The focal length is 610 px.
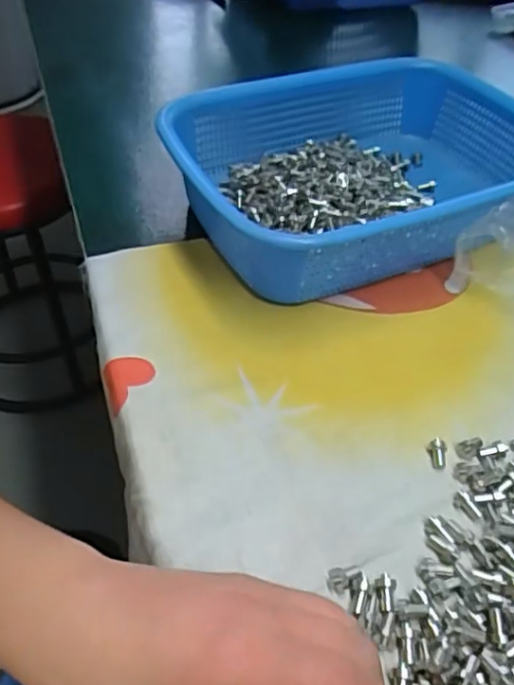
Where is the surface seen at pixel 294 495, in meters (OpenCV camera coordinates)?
(0.019, 0.078, 0.319)

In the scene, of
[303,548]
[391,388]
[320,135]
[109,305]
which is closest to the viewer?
[303,548]

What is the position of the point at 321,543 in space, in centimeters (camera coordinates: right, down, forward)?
(3.1, 9.6, 30.1)

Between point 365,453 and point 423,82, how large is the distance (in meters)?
0.36

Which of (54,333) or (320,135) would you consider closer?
(320,135)

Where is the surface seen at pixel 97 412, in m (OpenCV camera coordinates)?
(-0.325, 0.141, 1.273)

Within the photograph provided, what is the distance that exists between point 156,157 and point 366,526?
0.38 meters

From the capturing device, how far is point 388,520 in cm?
31.1

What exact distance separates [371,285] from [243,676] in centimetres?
27.5

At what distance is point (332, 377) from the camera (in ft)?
1.20

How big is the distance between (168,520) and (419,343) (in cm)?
18.8

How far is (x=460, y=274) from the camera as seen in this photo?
0.43 m

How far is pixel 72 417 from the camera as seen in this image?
128.3cm

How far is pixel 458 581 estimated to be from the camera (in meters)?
0.29

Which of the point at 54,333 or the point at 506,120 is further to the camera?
the point at 54,333

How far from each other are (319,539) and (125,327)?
18.3 cm

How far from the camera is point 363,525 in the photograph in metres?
0.31

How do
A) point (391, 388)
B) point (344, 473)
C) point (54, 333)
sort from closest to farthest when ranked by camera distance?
point (344, 473), point (391, 388), point (54, 333)

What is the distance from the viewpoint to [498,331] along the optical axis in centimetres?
39.7

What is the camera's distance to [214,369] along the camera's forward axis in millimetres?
376

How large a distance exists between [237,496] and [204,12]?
2.474 feet

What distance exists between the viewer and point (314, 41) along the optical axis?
0.79m

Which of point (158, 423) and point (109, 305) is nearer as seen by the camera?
point (158, 423)
